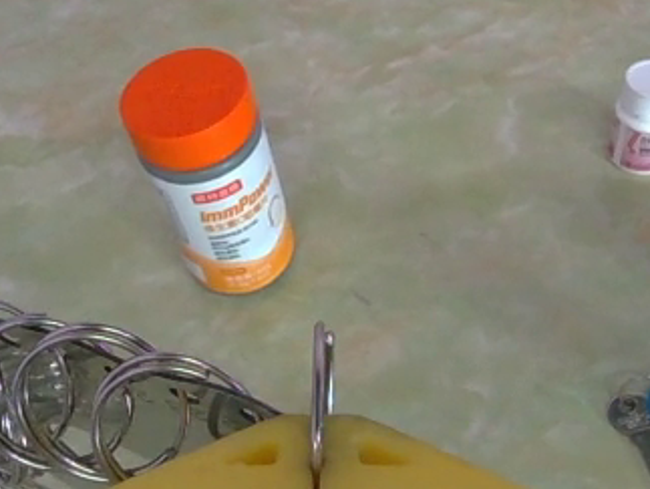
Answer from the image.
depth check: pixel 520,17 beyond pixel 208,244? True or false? true
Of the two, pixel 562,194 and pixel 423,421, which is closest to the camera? pixel 423,421
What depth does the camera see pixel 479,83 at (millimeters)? around 435 mm
